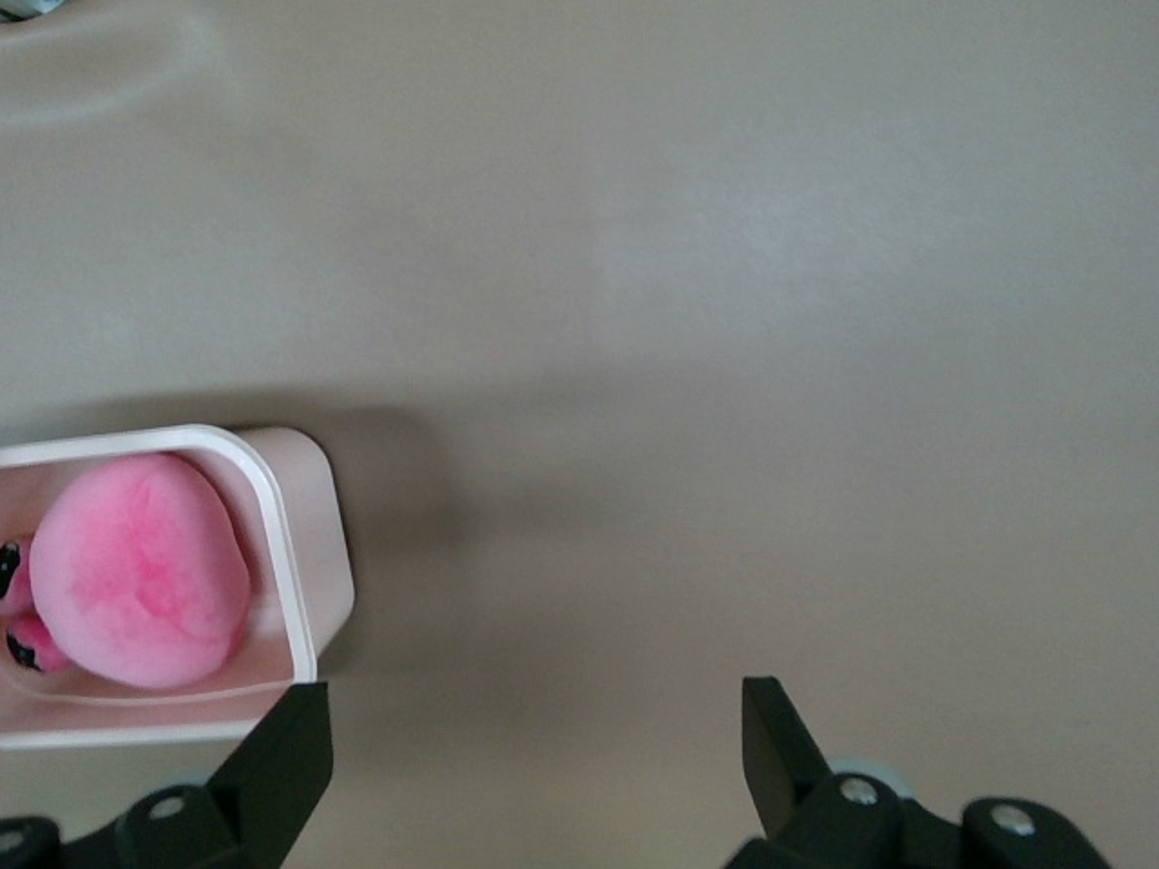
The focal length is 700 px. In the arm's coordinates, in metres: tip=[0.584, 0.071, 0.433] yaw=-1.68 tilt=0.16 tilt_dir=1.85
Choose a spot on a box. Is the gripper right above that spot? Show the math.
Box: pixel (272, 478)
Going straight down, the gripper lands at: (640, 418)
Error right in the picture ≈ -0.243 m
Error up in the picture ≈ -0.022 m
Picture right, in the arm's axes = (cos(yaw), sin(yaw)) = (cos(-1.68), sin(-1.68)) = (-0.109, -0.994)
Picture up, in the arm's axes = (-sin(yaw), cos(yaw)) = (0.994, -0.109)
Move = error right × picture right + error up × picture up = -0.243 × (-0.109, -0.994) + (-0.022) × (0.994, -0.109) = (0.005, 0.244) m
Goal = tip + move = (0.584, 0.071) + (0.005, 0.244) = (0.589, 0.315) m
Length of the move = √(0.005² + 0.244²) = 0.244 m
Lined up (within 0.02 m)? 0.244 ≥ 0.02, so no
